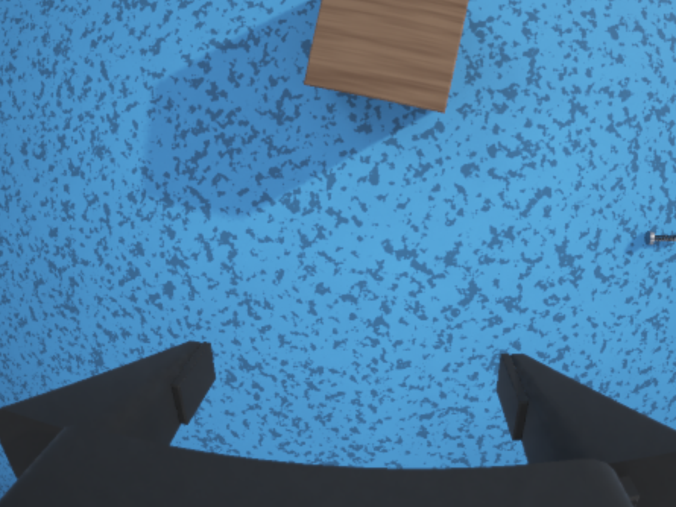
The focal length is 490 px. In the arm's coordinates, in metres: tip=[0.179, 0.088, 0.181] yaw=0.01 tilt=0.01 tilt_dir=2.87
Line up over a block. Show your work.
Block: at (389, 29)
Where the gripper would land: (375, 251)
Gap right in the picture ≈ 0.006 m
Gap up in the picture ≈ 0.091 m
Picture right, in the arm's axes = (cos(yaw), sin(yaw)) = (cos(0.01), sin(0.01)) = (1.000, 0.010)
Picture up, in the arm's axes = (-sin(yaw), cos(yaw)) = (-0.010, 1.000)
Move = gap right × picture right + gap up × picture up = 0.006 × (1.000, 0.010) + 0.091 × (-0.010, 1.000) = (0.005, 0.091) m
Goal = tip + move = (0.179, 0.088) + (0.005, 0.091) = (0.184, 0.179) m
Length of the move = √(0.005² + 0.091²) = 0.091 m
Lined up before moving (within 0.02 m)? 0.091 ≥ 0.02, so no
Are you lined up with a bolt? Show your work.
Bolt: at (653, 237)
Where the gripper would land: (375, 251)
Gap right in the picture ≈ 0.131 m
Gap up in the picture ≈ 0.010 m
Picture right, in the arm's axes = (cos(yaw), sin(yaw)) = (cos(0.01), sin(0.01)) = (1.000, 0.010)
Picture up, in the arm's axes = (-sin(yaw), cos(yaw)) = (-0.010, 1.000)
Move = gap right × picture right + gap up × picture up = 0.131 × (1.000, 0.010) + 0.010 × (-0.010, 1.000) = (0.131, 0.011) m
Goal = tip + move = (0.179, 0.088) + (0.131, 0.011) = (0.310, 0.099) m
Length of the move = √(0.131² + 0.011²) = 0.131 m
Lined up (within 0.02 m)? 0.131 ≥ 0.02, so no
